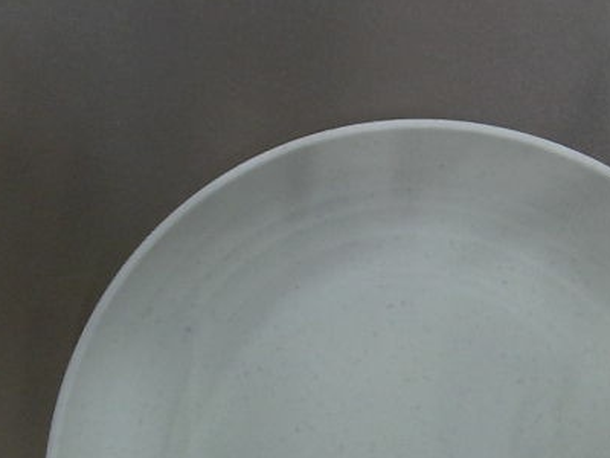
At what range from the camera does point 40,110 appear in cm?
24.8

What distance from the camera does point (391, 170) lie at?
20.7 cm

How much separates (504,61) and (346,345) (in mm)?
104

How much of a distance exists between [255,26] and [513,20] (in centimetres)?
8.5

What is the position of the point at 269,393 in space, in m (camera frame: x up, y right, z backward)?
(-0.049, -0.011, -0.211)

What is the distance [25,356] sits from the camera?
0.751 feet

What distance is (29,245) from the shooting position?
0.237 meters

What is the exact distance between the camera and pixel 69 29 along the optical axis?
25.4cm

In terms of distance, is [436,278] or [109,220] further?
[109,220]

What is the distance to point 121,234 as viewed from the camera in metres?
0.233

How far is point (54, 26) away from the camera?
255 mm

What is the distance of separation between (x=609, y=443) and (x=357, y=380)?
0.236 ft

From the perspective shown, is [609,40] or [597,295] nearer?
[597,295]

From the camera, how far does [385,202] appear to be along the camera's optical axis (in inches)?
8.32

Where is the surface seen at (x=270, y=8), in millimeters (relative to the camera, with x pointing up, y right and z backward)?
(76, -12, -244)

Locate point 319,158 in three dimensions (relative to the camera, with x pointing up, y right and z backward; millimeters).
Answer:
(21, 4, -205)

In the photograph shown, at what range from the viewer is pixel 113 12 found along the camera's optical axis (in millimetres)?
253

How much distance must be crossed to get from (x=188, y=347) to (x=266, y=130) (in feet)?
0.247

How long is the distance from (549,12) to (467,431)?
135 millimetres

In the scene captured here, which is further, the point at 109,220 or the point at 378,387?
the point at 109,220

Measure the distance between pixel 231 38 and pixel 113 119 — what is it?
49 millimetres
